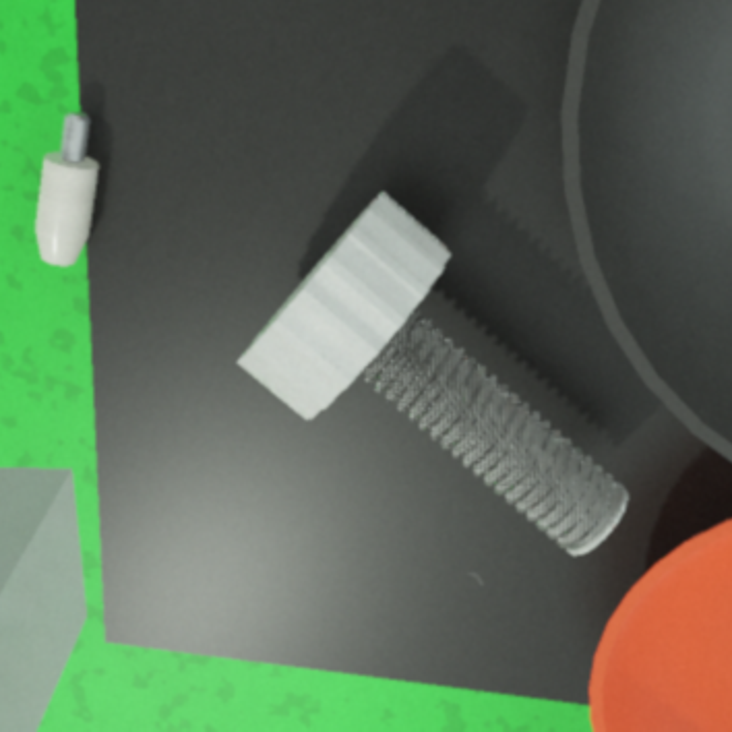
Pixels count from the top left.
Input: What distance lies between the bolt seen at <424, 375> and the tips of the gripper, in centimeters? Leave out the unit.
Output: 11.7
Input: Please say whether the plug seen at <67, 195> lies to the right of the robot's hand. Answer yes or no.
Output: No.
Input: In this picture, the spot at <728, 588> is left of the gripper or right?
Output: right
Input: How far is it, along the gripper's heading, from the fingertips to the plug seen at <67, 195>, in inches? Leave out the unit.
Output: 5.7
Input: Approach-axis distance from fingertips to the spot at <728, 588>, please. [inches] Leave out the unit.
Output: 5.0
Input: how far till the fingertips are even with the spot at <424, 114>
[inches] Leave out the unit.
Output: 5.7
